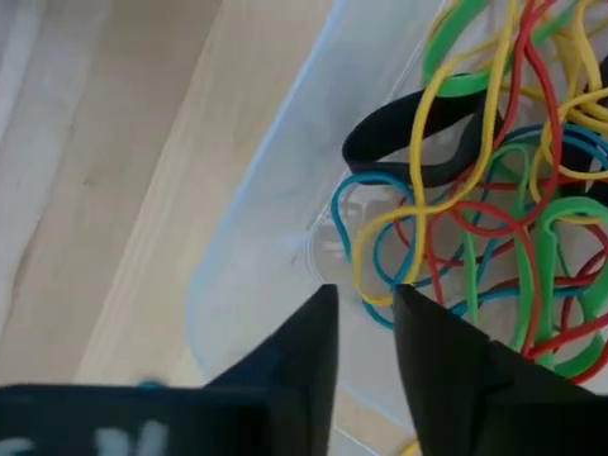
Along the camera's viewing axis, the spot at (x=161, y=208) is 7.5 inches out.
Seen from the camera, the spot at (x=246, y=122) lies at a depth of 7.0 inches.
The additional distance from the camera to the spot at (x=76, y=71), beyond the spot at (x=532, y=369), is 5.2 inches.
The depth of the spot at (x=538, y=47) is 4.9 inches.
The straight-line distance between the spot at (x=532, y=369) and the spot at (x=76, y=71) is 8.4 inches.
